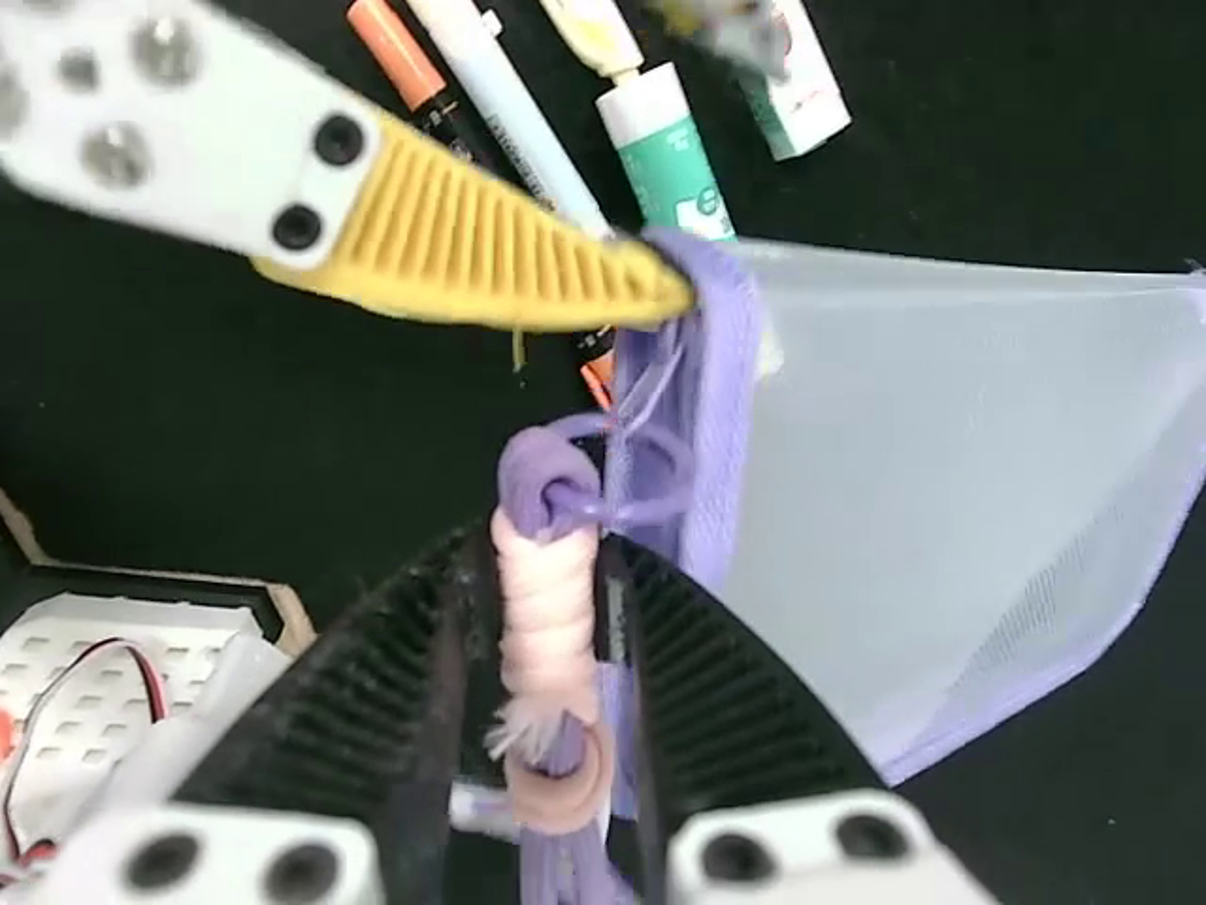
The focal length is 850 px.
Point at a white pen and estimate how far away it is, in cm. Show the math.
Position in the image: (487, 104)
Edges: (491, 128), (533, 101)
Apparent span = sqrt((533 - 491)^2 + (128 - 101)^2) = 50 px
Physical span: about 1.3 cm
Depth = focal length * physical span / apparent span = 850 * 1.3 / 50 = 22.1 cm
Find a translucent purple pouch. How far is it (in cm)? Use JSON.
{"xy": [943, 455], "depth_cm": 25.3}
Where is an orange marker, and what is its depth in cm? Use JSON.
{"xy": [406, 65], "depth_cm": 20.3}
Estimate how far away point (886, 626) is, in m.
0.262
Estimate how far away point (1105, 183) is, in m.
0.254
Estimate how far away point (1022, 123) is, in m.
0.245
